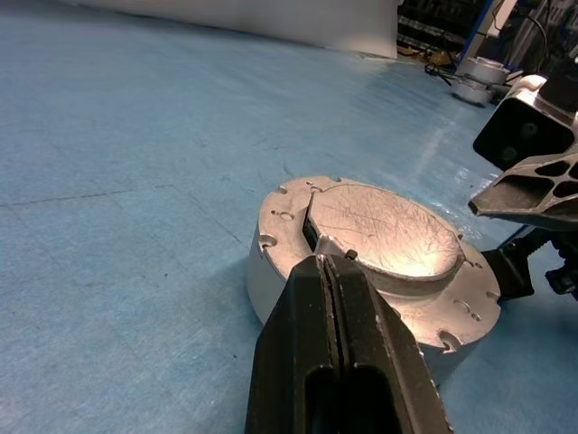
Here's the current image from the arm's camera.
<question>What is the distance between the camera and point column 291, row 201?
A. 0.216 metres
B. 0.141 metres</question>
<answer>B</answer>
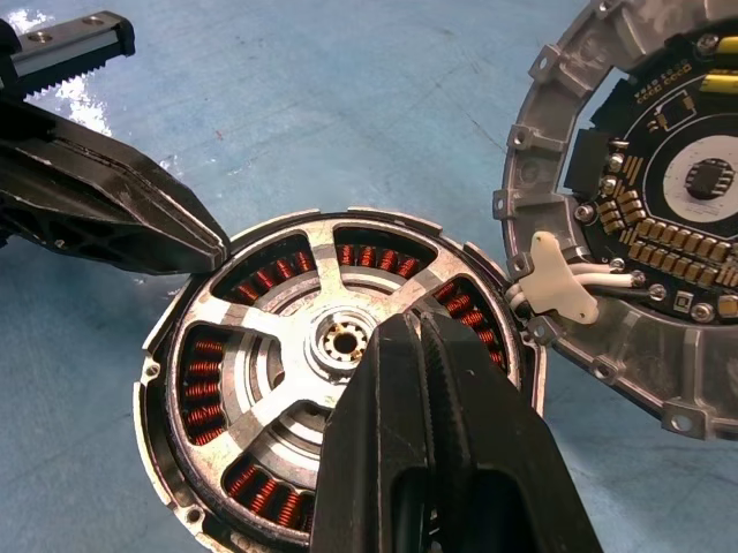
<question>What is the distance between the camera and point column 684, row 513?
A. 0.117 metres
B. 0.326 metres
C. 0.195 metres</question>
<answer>A</answer>
